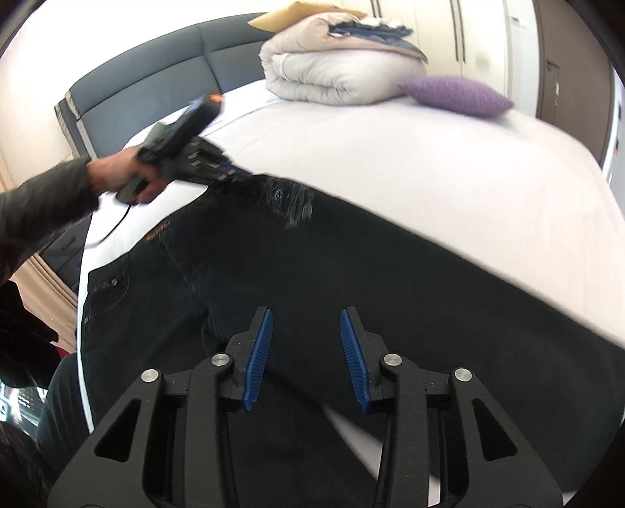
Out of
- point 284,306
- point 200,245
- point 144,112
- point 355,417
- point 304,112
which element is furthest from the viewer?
point 144,112

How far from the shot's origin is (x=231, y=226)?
0.34m

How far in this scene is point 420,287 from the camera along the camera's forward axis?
217 millimetres

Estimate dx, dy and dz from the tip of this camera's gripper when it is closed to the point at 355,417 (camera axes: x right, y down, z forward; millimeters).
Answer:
(39, 97, 29)

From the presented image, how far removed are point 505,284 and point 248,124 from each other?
3.025ft

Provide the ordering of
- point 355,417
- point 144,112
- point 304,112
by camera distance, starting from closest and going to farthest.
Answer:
point 355,417, point 304,112, point 144,112

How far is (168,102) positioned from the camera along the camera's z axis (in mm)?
1131

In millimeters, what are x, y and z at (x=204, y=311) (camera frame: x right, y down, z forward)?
(-117, 71, 258)

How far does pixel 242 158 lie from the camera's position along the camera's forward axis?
57.9cm

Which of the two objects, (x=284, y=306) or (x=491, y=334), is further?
(x=284, y=306)

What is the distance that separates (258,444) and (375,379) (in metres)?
0.15

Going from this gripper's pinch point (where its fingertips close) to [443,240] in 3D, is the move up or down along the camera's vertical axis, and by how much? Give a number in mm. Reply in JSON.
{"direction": "up", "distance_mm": 49}

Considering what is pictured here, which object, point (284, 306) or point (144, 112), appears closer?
point (284, 306)

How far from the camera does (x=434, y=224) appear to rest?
0.940 feet

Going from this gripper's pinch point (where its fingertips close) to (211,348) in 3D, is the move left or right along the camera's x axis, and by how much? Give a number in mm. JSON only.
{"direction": "left", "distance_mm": 101}

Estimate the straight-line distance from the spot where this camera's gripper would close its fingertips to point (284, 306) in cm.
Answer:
11.6

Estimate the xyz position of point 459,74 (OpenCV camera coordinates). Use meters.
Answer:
(1.407, -1.613, 1.440)

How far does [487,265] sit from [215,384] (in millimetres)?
288

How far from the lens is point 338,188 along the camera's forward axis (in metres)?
0.39

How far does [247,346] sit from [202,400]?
34 mm

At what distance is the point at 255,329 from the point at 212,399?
45mm

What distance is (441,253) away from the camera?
235mm

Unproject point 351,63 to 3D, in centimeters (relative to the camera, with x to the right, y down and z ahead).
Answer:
(17.2, -70.2, 69.7)

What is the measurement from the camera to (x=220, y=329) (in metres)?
0.24

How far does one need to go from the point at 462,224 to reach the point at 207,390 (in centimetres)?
33.1

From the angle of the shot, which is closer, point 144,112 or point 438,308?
point 438,308

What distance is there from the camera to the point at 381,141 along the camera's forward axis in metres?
0.51
